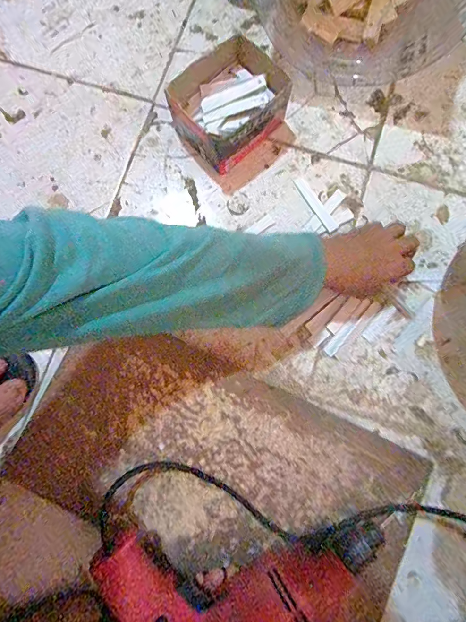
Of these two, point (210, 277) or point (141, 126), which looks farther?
point (141, 126)

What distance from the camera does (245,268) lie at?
30.6 cm

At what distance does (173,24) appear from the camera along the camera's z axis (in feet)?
1.581

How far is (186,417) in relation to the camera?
0.418m

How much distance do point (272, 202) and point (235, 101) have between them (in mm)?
128

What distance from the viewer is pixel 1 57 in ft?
1.581

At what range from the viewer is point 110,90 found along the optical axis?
477 millimetres

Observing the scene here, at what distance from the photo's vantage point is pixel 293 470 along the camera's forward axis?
1.363ft

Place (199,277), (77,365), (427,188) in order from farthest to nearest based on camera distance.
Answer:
1. (427,188)
2. (77,365)
3. (199,277)

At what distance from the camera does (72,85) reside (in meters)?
0.479

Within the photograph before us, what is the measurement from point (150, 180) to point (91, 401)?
27.3cm

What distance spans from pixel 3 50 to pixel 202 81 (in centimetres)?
29.1

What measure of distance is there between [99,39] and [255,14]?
8.47 inches

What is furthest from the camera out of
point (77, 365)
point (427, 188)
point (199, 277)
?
point (427, 188)

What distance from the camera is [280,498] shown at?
41.1 cm

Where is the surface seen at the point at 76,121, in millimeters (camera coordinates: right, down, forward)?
(-206, -249, 473)

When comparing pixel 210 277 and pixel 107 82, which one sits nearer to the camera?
pixel 210 277

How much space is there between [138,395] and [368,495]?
26.8 cm

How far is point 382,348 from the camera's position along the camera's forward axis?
443mm

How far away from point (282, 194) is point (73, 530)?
0.441 metres

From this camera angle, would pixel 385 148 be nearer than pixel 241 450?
No

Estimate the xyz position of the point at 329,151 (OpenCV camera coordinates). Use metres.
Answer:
(0.126, -0.208, 0.470)

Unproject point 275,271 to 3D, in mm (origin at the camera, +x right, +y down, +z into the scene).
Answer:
(37, -35, 317)
